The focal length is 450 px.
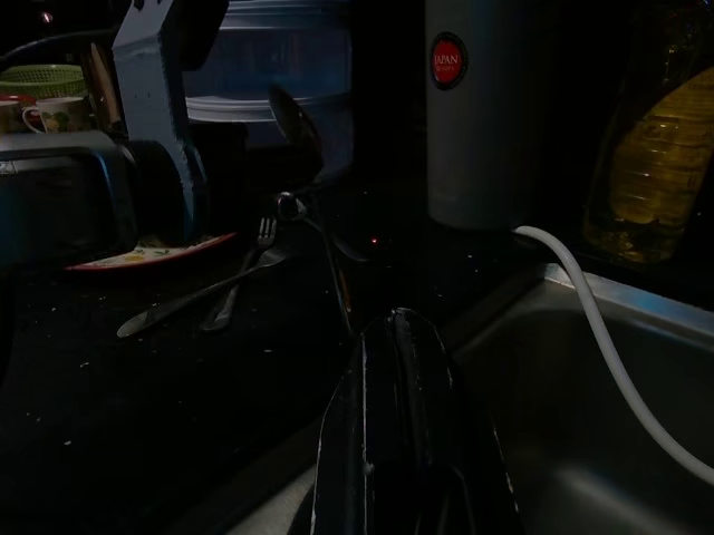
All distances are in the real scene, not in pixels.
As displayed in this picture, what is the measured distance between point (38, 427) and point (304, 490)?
14.8cm

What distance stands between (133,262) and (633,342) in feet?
1.384

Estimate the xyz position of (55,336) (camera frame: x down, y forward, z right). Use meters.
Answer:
(0.054, 0.316, -0.213)

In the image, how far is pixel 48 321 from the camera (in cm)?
33.2

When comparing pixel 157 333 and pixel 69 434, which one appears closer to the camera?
pixel 69 434

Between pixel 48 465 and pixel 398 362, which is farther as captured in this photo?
pixel 48 465

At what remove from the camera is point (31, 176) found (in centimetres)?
17.2

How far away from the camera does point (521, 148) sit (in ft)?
1.349

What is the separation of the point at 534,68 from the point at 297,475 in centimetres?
36.0

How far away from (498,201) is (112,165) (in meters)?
0.340

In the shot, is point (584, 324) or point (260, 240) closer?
point (584, 324)

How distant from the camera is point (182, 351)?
0.978 ft

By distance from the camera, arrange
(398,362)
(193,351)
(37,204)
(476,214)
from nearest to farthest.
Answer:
1. (398,362)
2. (37,204)
3. (193,351)
4. (476,214)

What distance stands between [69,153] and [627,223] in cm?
42.3

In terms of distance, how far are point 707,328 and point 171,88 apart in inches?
15.93

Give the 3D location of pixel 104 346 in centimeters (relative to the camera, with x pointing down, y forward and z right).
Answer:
(5.9, 30.4, -17.2)

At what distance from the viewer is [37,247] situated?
17.7cm

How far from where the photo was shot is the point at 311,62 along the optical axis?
0.543 metres

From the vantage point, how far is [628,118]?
1.265 ft

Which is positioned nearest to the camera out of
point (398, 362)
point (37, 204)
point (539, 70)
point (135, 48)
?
point (398, 362)

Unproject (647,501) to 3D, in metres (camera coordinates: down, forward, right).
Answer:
(0.209, 0.385, 0.250)

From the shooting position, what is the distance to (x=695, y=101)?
34.5 centimetres

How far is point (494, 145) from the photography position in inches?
16.09
